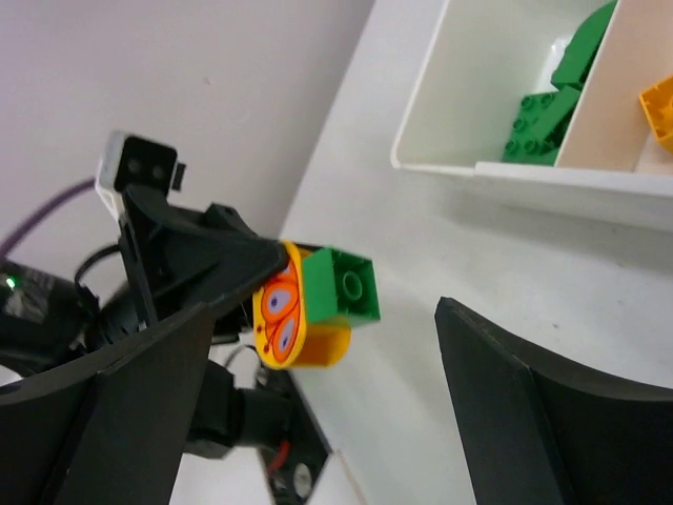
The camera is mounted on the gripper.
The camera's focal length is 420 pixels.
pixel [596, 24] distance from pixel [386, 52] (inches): 12
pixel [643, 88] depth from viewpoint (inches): 8
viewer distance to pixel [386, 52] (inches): 20
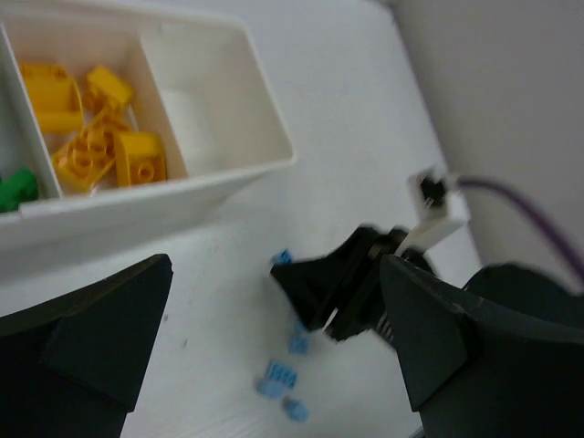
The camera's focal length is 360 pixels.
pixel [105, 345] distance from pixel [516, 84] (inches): 28
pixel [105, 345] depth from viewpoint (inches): 4
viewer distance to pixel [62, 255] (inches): 10
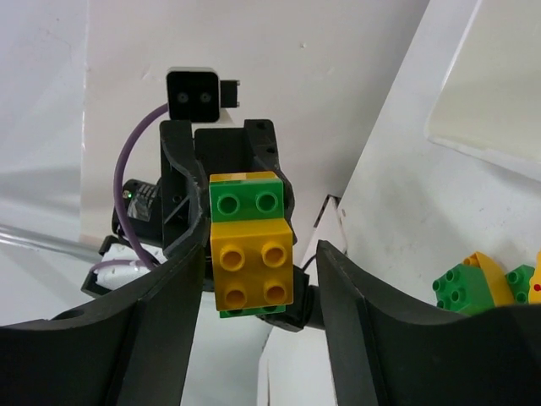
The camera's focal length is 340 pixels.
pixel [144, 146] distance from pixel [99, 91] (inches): 5
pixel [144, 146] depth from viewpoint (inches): 27
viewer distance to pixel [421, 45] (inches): 20
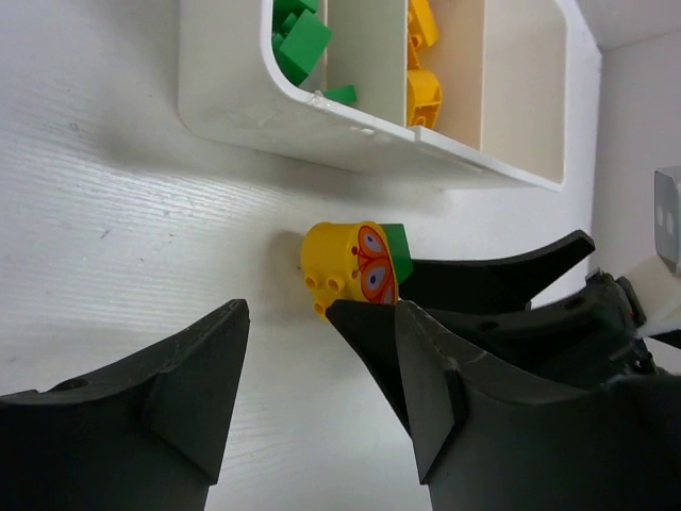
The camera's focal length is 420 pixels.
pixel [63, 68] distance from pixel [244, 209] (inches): 4
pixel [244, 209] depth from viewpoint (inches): 9
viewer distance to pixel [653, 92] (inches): 28
